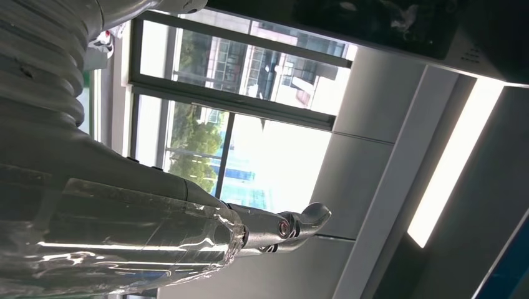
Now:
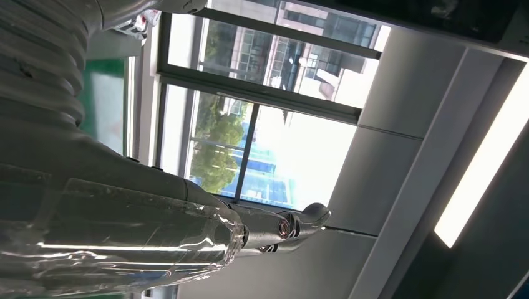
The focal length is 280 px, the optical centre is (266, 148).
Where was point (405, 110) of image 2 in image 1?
[377, 116]
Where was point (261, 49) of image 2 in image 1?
[237, 57]
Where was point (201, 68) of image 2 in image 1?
[175, 78]
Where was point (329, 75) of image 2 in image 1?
[305, 83]
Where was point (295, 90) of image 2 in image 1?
[272, 98]
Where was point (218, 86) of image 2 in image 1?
[193, 95]
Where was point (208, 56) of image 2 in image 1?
[183, 64]
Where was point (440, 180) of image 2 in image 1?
[412, 183]
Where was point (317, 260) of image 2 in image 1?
[298, 267]
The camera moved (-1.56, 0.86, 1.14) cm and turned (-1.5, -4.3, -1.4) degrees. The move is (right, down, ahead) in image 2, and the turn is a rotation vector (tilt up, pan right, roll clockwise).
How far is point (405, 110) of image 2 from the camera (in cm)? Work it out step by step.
Match in image 1: (377, 116)
Lens distortion: small
With the camera's turn undone = (377, 116) rotated by (1.5, 4.3, 1.4) degrees = (403, 110)
Parallax in x = 403 - 405 = -2 px, too small to triangulate
Depth by eye ≈ 266.4 cm
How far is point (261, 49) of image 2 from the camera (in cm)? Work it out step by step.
Match in image 1: (237, 57)
Lens distortion: small
With the camera's turn undone = (237, 57) rotated by (1.5, 4.3, 1.4) degrees = (260, 49)
Parallax in x = 260 - 261 = -1 px, too small to triangulate
Depth by eye ≈ 270.6 cm
